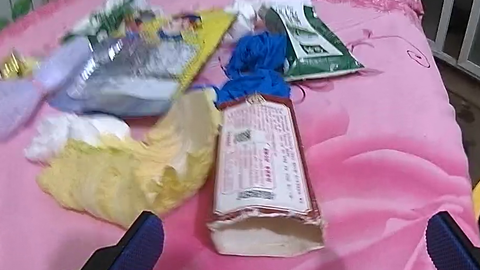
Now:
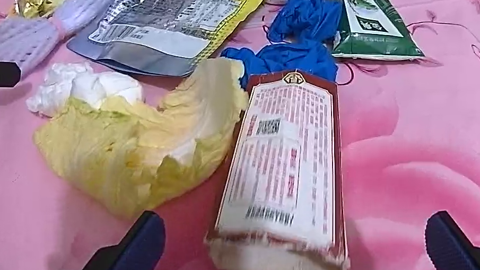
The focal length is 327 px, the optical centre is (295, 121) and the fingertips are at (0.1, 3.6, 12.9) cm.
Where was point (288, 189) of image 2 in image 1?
[267, 176]
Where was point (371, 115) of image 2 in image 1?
[326, 122]
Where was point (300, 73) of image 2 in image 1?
[260, 94]
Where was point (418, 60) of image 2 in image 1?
[359, 72]
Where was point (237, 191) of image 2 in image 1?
[226, 184]
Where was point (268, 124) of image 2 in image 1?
[241, 135]
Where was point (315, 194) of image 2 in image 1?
[288, 177]
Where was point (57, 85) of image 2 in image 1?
[53, 133]
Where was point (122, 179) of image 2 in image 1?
[130, 196]
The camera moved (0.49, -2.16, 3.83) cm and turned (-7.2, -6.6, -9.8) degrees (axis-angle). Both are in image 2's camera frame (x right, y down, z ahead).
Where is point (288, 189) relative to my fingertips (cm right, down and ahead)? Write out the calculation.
Match in image 1: (267, 176)
Lens distortion: small
Corrected for the turn = (267, 176) rotated by (7.2, 6.6, 9.8) degrees = (299, 132)
Shift in y = 132 - 189 = -57 px
Pixels from centre = 132 - 121 = 11 px
Depth = (focal length × move down - pixels from centre × move ahead) / shift = (327 × (-2.16) - 11 × 3.83) / (-57) = (-706.32 - 42.13) / (-57) = -748.45 / (-57) = 13.1 cm
Right of the camera = (x - centre x) × depth / focal length = (288 - 295) × 13.1 / 327 = -0.3 cm
Down from the camera = (y - centre y) × depth / focal length = (189 - 121) × 13.1 / 327 = 2.7 cm
Offset = (right, down, depth) - fingertips = (-0.3, 2.7, 13.1) - (0.1, 3.6, 12.9) = (-0.4, -0.9, 0.2) cm
Is that point where the fingertips would close? yes
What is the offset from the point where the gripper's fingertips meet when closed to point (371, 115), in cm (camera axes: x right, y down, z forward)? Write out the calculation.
Match in image 1: (326, 122)
Lens distortion: small
Corrected for the turn = (326, 122) rotated by (7.2, 6.6, 9.8) degrees = (368, 89)
Shift in y = 89 - 115 = -26 px
Pixels from centre = 89 - 121 = -32 px
Depth = (focal length × move down - pixels from centre × move ahead) / shift = (327 × (-2.16) - (-32) × 3.83) / (-26) = (-706.32 - (-122.56)) / (-26) = -583.76 / (-26) = 22.5 cm
Right of the camera = (x - centre x) × depth / focal length = (371 - 295) × 22.5 / 327 = 5.2 cm
Down from the camera = (y - centre y) × depth / focal length = (115 - 121) × 22.5 / 327 = -0.4 cm
Offset = (right, down, depth) - fingertips = (5.2, -0.4, 22.5) - (0.1, 3.6, 12.9) = (5.1, -4.0, 9.6) cm
Is that point where the fingertips would close? no
